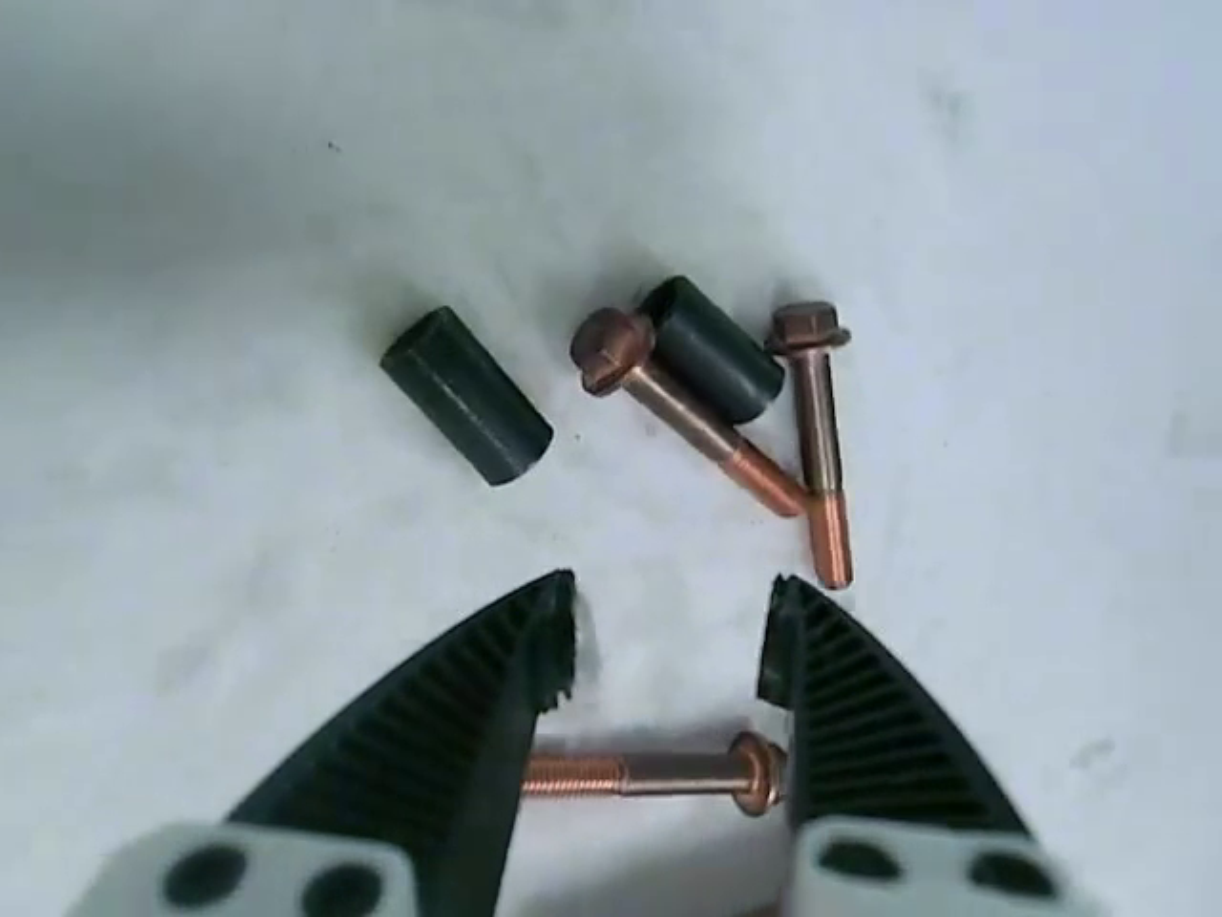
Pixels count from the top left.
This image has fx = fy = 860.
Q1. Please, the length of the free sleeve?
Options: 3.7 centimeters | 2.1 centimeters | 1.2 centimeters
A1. 3.7 centimeters

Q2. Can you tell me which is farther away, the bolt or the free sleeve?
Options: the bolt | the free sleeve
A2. the bolt

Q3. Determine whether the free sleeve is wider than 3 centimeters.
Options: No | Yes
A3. No

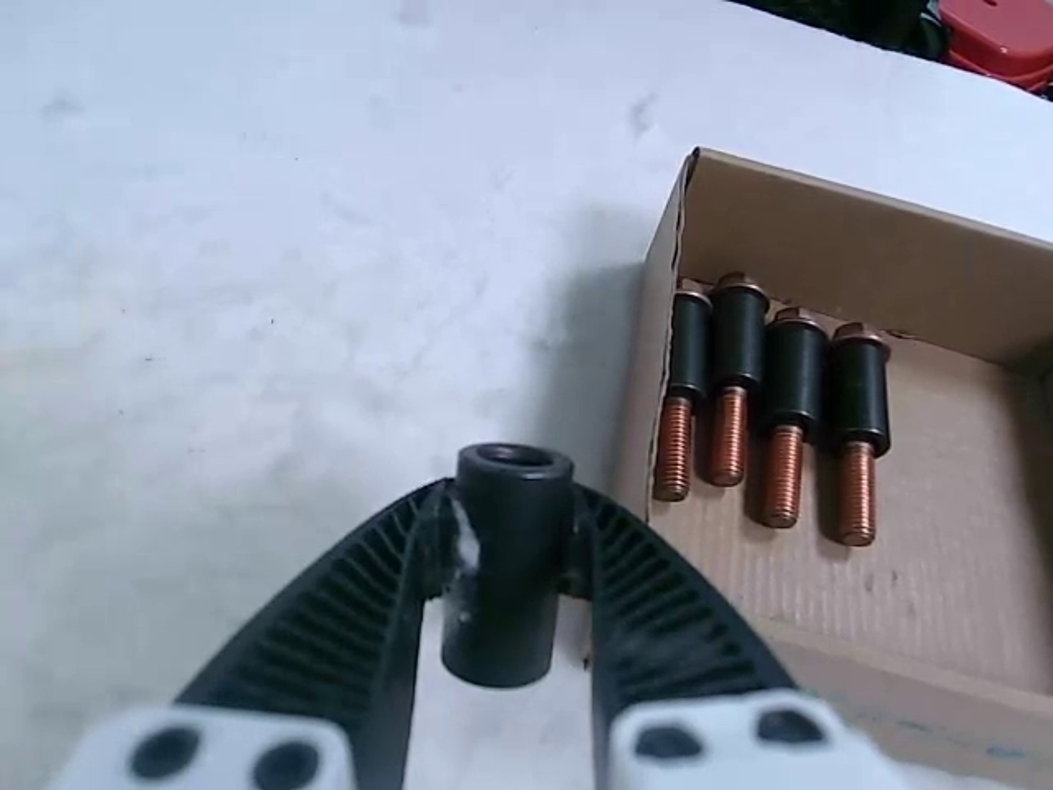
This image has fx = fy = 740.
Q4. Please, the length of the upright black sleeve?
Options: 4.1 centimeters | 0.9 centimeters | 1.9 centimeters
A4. 4.1 centimeters

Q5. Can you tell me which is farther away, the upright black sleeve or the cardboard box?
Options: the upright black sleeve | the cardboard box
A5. the cardboard box

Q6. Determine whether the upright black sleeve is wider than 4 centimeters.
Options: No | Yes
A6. No

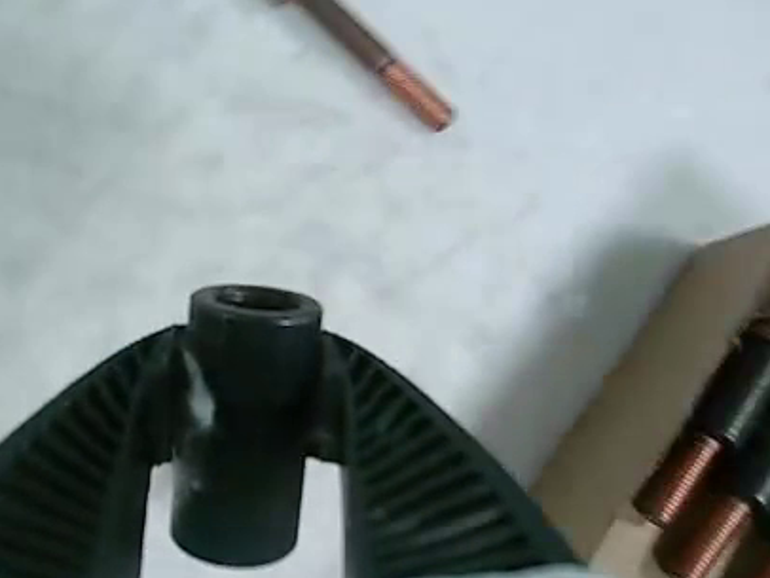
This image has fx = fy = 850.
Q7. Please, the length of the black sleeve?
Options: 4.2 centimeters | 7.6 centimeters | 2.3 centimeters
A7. 4.2 centimeters

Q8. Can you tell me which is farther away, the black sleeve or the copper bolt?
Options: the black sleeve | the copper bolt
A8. the copper bolt

